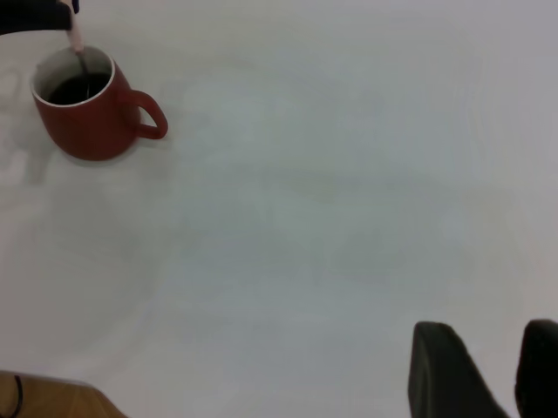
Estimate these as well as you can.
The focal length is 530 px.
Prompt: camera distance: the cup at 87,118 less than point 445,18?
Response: yep

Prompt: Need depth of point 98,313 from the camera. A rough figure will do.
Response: 49 cm

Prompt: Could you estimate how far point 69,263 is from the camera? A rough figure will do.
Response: 51 cm

